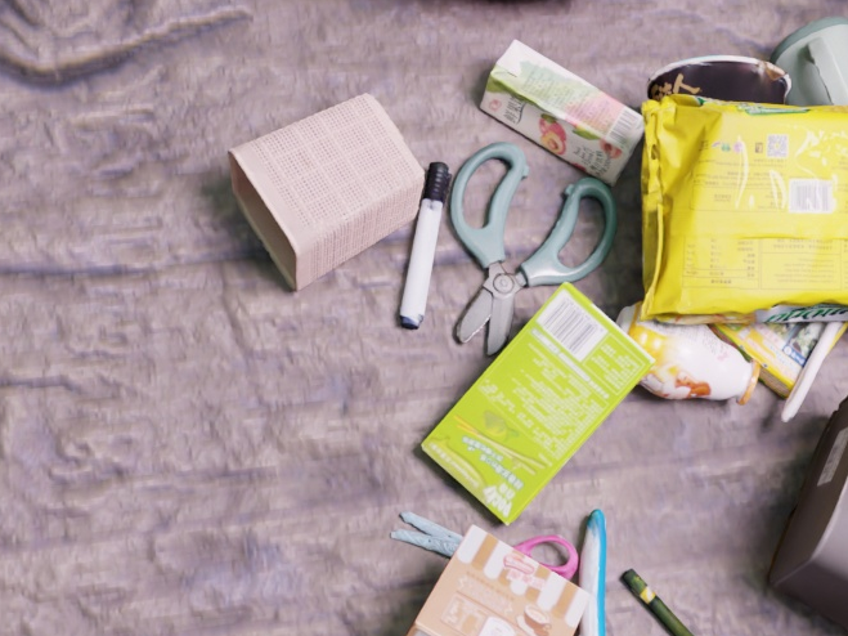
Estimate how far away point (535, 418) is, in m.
0.815
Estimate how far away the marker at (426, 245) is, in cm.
87.9
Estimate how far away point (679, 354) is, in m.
0.832
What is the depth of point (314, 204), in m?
0.797
